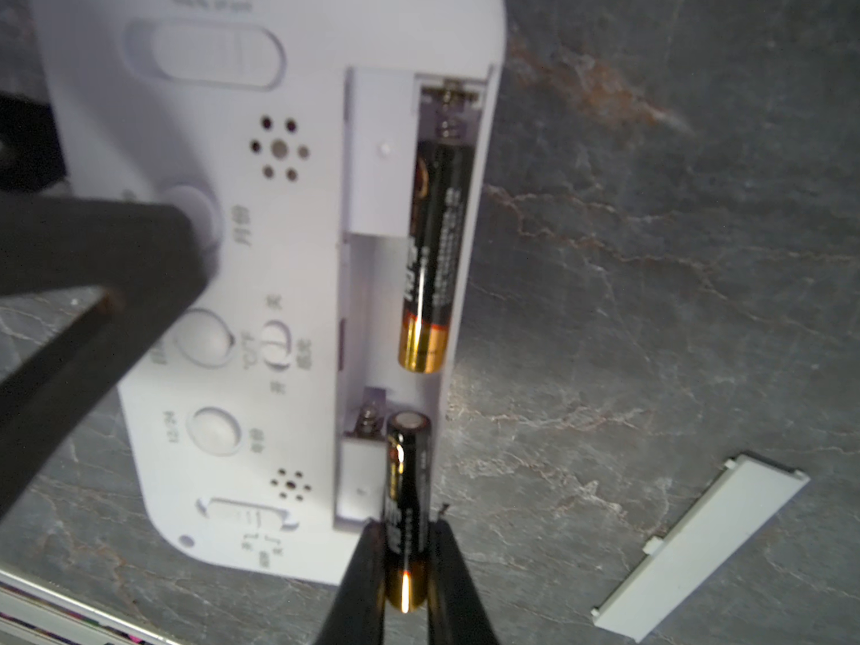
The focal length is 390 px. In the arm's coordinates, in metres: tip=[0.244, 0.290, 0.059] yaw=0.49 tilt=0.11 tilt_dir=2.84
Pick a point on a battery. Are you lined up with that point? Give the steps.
Battery: at (404, 457)
Where the gripper would land: (403, 547)
Error right in the image ≈ 0.001 m
Error up in the image ≈ 0.029 m
Image right, in the arm's axes = (cos(yaw), sin(yaw)) = (cos(0.49), sin(0.49)) = (0.882, 0.471)
Image up, in the arm's axes = (-sin(yaw), cos(yaw)) = (-0.471, 0.882)
Move = error right × image right + error up × image up = 0.001 × (0.882, 0.471) + 0.029 × (-0.471, 0.882) = (-0.013, 0.026) m
Target = tip + move = (0.244, 0.290) + (-0.013, 0.026) = (0.231, 0.316) m
Distance to move = √((-0.013)² + 0.026²) = 0.029 m
Lined up (within 0.02 m)? 0.029 ≥ 0.02, so no
